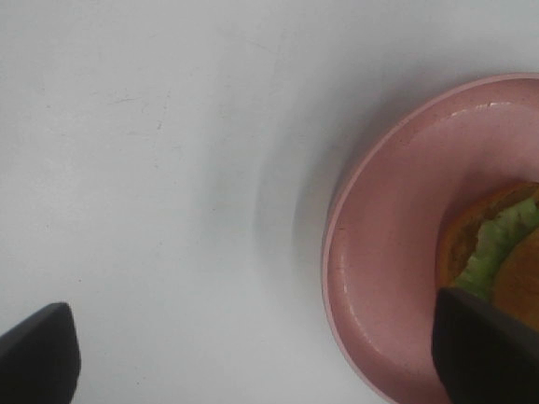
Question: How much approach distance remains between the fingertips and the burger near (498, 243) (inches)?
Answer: 4.3 in

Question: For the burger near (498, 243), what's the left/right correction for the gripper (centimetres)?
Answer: 12.8 cm right

